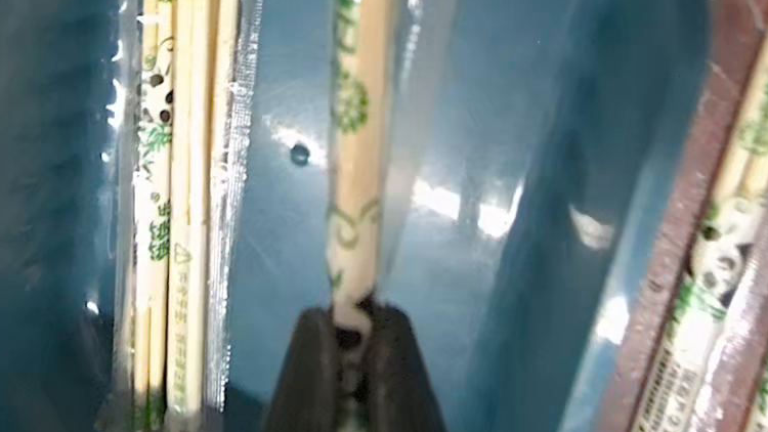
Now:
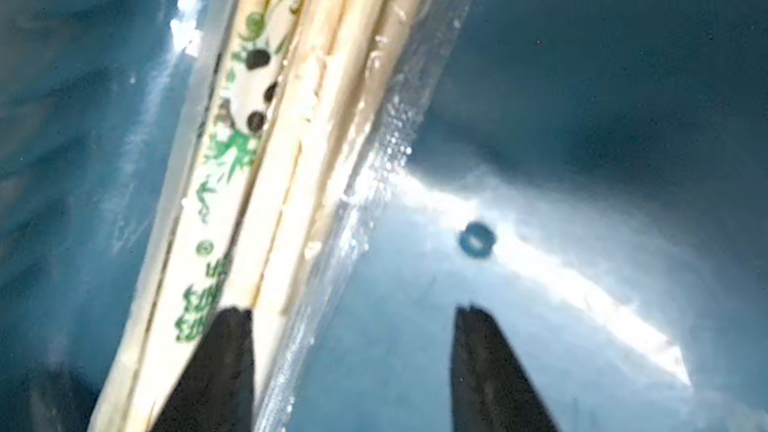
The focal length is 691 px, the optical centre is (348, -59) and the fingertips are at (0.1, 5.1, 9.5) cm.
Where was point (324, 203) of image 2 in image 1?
[214, 154]
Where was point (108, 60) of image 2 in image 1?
[82, 105]
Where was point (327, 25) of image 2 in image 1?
[188, 52]
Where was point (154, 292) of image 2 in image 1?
[132, 234]
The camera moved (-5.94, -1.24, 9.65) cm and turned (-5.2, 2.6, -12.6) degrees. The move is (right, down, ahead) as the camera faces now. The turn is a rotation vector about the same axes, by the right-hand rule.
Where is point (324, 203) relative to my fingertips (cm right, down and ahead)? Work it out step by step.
Same point in image 1: (214, 154)
Lens distortion: small
With the camera's turn undone = (214, 154) rotated by (5.2, -2.6, 12.6) degrees = (148, 52)
Parallax in x = 148 - 324 = -176 px
Pixels from centre = 148 - 348 = -200 px
Depth = (focal length * move right - pixels from centre * move ahead) / parallax = (691 * (-5.94) - (-200) * 9.65) / (-176) = (-4104.54 - (-1930)) / (-176) = -2174.54 / (-176) = 12.4 cm
Right of the camera ~ -0.4 cm
Down from the camera ~ 4.3 cm
Offset = (right, down, depth) - fingertips = (-0.4, 4.3, 12.4) - (0.1, 5.1, 9.5) = (-0.5, -0.8, 2.9) cm
Would the fingertips close on that exact spot? no
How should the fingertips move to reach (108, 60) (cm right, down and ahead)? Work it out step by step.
Same point in image 1: (82, 105)
Lens distortion: small
With the camera's turn undone = (82, 105) rotated by (5.2, -2.6, 12.6) degrees = (26, -22)
Parallax in x = 26 - 108 = -82 px
Pixels from centre = 26 - 348 = -322 px
Depth = (focal length * move right - pixels from centre * move ahead) / parallax = (691 * (-5.94) - (-322) * 9.65) / (-82) = (-4104.54 - (-3107.3)) / (-82) = -997.24 / (-82) = 12.2 cm
Right of the camera ~ -4.2 cm
Down from the camera ~ 1.9 cm
Offset = (right, down, depth) - fingertips = (-4.2, 1.9, 12.2) - (0.1, 5.1, 9.5) = (-4.3, -3.2, 2.7) cm
Would the fingertips close on that exact spot? no
